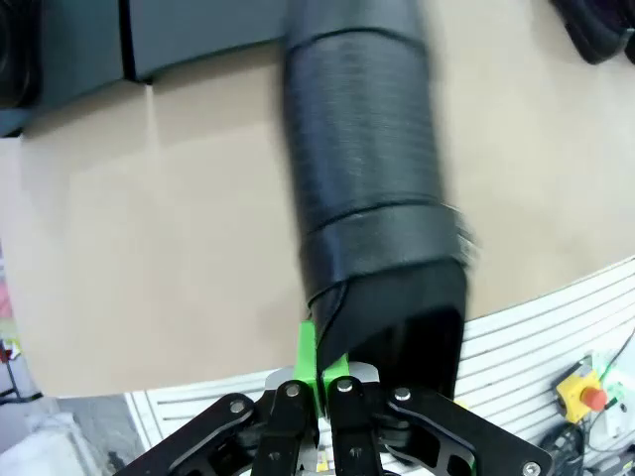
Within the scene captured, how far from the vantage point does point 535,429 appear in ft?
1.71

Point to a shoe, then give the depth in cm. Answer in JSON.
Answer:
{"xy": [367, 178], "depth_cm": 11.9}

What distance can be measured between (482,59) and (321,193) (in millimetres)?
404

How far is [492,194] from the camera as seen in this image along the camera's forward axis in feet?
1.27

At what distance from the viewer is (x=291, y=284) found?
0.38 meters

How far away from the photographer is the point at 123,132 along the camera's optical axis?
1.240 feet

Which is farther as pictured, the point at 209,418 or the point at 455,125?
the point at 455,125

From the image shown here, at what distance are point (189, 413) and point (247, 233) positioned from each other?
341 millimetres

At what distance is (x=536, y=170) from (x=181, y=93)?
0.44 meters

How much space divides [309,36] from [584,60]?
53.0 centimetres

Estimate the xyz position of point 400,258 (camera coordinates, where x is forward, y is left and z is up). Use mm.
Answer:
(112, -26, -4)

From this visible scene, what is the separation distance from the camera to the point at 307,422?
9.1 cm

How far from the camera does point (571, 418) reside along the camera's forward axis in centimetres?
46.4

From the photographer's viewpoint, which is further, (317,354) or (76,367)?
(76,367)

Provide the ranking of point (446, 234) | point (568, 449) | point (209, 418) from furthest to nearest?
point (568, 449) > point (446, 234) > point (209, 418)

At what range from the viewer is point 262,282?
0.38m

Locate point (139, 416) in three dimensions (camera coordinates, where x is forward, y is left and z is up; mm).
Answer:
(511, 307, -292)

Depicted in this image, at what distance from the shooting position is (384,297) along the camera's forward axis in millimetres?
113
